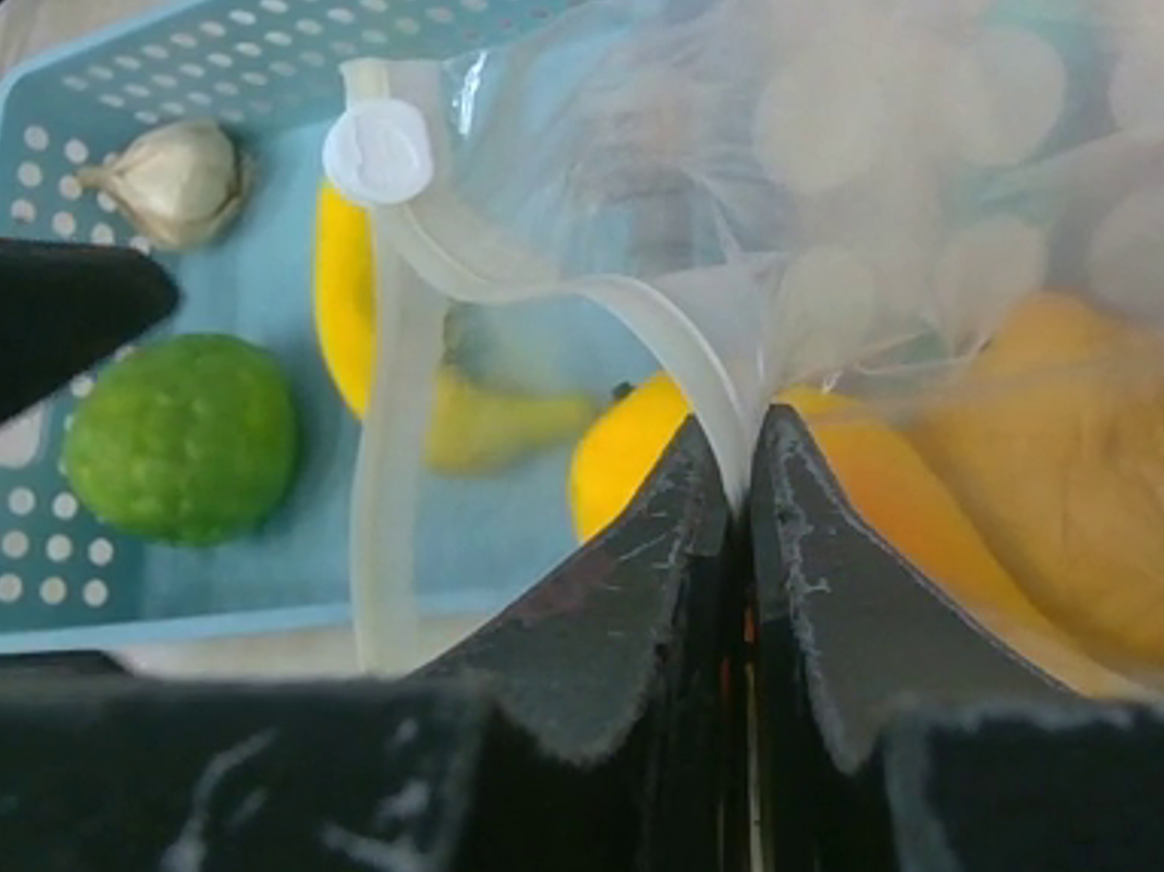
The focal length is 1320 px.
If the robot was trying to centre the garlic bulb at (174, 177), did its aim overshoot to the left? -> no
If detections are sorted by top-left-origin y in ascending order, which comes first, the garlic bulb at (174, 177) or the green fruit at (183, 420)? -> the garlic bulb
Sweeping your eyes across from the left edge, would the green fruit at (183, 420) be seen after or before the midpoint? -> before
